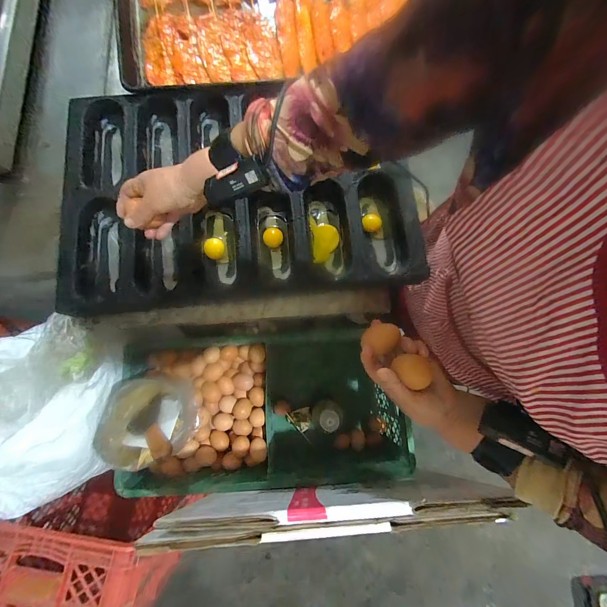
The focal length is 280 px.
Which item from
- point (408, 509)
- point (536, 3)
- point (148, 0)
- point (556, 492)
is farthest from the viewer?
point (148, 0)

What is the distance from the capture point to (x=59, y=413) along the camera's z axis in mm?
477

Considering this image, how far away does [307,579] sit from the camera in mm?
1097

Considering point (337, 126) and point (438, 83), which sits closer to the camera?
point (438, 83)

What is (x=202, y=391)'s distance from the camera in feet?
2.252

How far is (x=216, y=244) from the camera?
0.487 meters

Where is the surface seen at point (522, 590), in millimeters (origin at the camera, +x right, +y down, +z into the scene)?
(844, 1105, 1069)

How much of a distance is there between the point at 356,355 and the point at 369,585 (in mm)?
1002

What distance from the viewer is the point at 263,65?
0.549 m

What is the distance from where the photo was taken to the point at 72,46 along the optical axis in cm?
66.2

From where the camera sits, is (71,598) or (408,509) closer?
(408,509)

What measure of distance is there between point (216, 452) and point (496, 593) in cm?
126.3

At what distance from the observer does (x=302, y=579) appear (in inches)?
43.13

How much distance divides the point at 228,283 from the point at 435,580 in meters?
1.446

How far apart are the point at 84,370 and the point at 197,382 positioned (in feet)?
0.882

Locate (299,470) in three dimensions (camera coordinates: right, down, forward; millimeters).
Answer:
(-8, 386, 642)

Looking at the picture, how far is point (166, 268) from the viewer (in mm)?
497

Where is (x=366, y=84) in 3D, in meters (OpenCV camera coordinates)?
(0.055, -0.189, 0.240)

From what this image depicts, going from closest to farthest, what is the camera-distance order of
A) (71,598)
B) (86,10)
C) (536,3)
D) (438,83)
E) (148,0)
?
(536,3) → (438,83) → (71,598) → (148,0) → (86,10)

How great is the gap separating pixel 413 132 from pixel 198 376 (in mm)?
670

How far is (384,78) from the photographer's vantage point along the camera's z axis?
0.746 feet

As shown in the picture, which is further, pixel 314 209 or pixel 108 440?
pixel 108 440

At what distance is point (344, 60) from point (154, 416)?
0.762 metres
